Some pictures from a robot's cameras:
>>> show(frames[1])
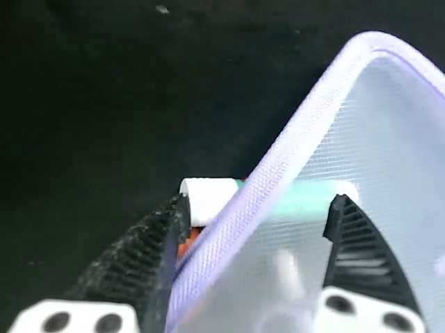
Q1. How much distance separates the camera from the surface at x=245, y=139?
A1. 15 cm

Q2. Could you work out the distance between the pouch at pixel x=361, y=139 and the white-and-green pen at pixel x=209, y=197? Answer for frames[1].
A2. 9 cm

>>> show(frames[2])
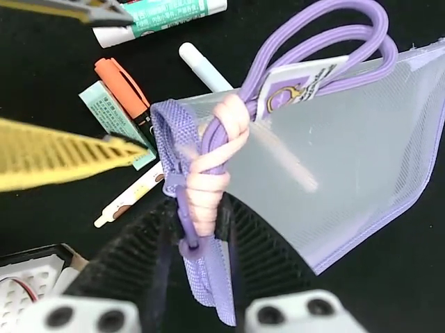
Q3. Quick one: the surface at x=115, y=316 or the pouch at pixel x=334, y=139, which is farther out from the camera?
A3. the pouch at pixel x=334, y=139

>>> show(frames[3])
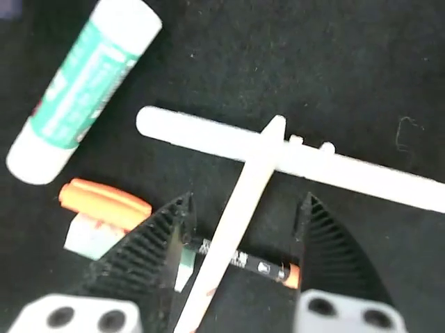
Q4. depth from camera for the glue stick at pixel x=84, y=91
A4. 11 cm

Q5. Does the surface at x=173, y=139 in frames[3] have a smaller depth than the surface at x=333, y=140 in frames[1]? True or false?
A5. true

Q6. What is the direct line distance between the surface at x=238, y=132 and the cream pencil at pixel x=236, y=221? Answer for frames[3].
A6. 4 cm

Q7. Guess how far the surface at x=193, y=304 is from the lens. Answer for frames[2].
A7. 26 cm

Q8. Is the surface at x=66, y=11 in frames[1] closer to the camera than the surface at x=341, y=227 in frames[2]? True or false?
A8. true

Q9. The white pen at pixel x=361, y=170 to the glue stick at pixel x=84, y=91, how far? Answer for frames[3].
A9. 11 cm

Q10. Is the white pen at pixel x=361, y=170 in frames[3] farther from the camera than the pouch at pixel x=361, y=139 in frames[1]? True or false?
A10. false

